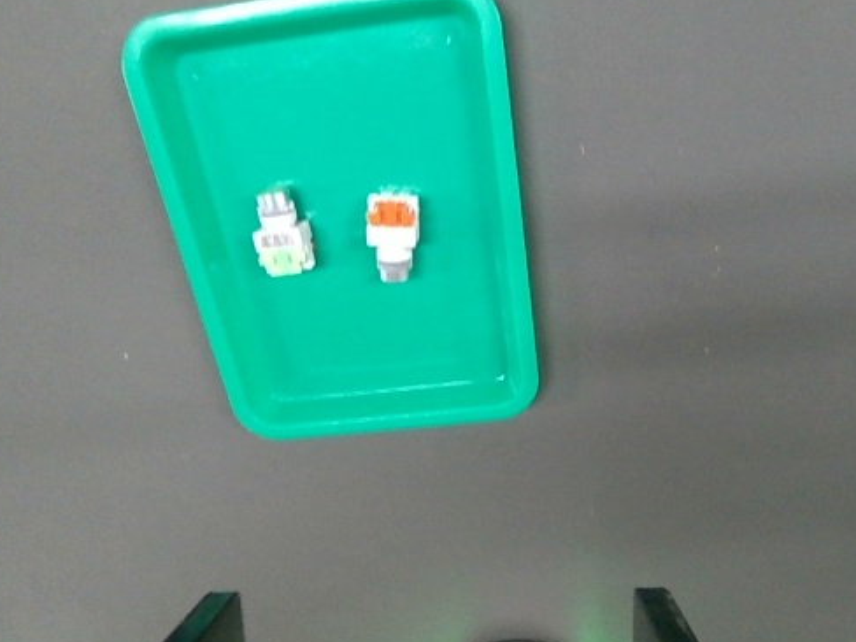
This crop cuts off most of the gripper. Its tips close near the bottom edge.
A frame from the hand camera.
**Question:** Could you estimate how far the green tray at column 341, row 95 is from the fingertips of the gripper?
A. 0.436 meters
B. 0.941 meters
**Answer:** A. 0.436 meters

